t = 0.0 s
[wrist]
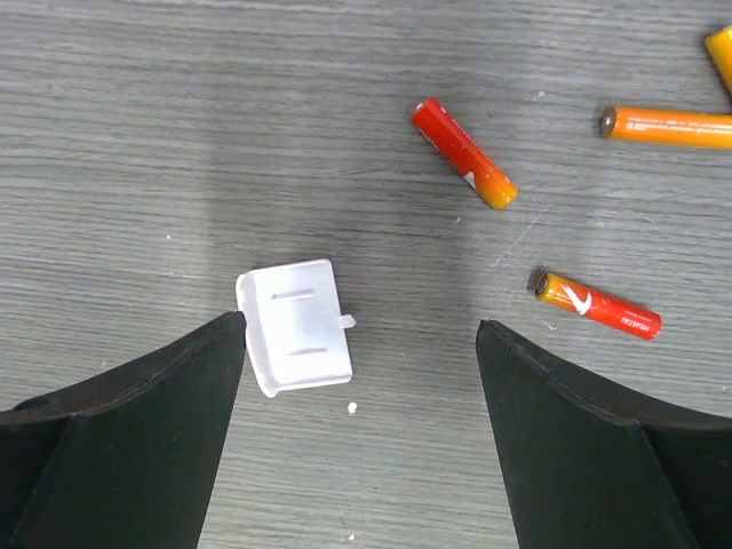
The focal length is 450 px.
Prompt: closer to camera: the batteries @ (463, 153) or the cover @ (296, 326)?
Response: the batteries

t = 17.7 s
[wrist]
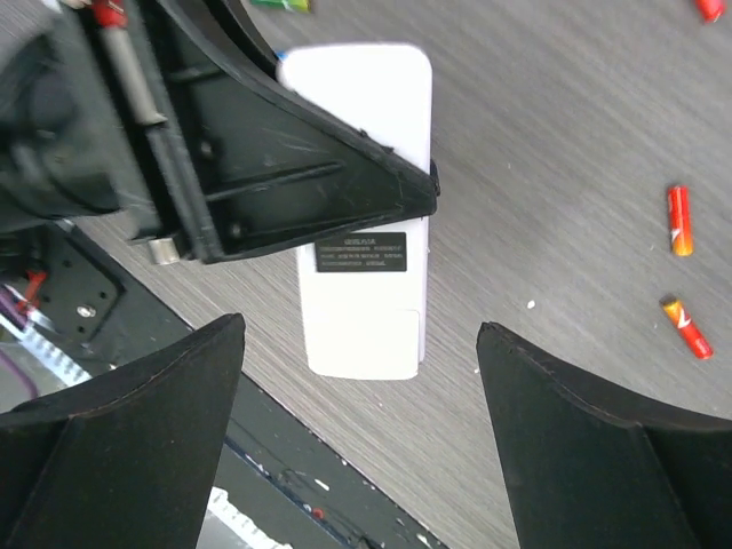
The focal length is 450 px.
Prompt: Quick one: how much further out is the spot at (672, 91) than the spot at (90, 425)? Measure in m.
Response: around 0.203m

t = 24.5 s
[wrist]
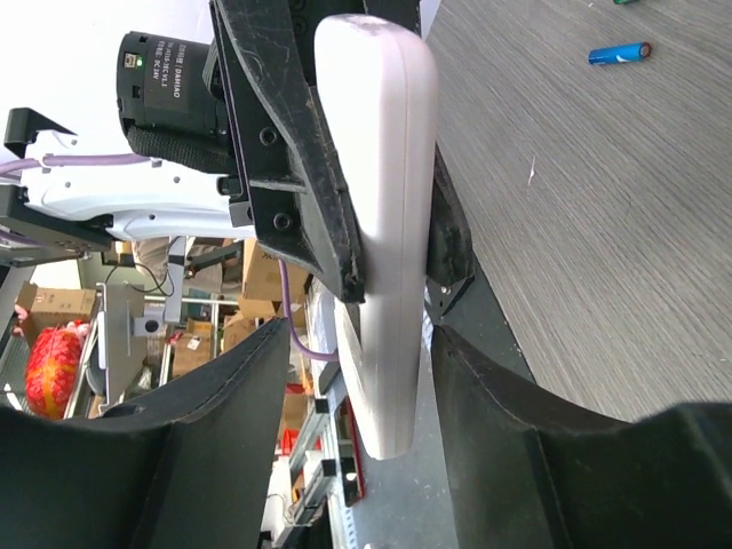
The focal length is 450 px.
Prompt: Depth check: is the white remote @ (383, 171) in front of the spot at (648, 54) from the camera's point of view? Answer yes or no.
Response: yes

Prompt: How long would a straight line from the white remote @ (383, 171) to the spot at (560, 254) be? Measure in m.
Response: around 0.279m

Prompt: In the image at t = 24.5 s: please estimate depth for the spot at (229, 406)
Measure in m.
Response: around 0.078m

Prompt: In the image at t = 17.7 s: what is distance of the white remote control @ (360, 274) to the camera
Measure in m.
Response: around 0.181m

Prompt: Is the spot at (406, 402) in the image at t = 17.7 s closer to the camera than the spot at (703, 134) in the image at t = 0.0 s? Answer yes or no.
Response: no

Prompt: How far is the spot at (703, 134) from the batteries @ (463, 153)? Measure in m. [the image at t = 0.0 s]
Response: around 0.074m

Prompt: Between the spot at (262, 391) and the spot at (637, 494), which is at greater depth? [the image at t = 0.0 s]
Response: the spot at (262, 391)

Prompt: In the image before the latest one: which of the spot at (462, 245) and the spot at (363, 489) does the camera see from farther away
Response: the spot at (363, 489)

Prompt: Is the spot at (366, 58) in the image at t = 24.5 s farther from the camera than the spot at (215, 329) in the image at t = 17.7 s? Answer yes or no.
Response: no

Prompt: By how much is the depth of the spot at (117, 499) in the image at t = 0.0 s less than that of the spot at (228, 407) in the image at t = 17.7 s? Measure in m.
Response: 0.060m

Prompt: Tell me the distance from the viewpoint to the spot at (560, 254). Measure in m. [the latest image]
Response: around 0.334m

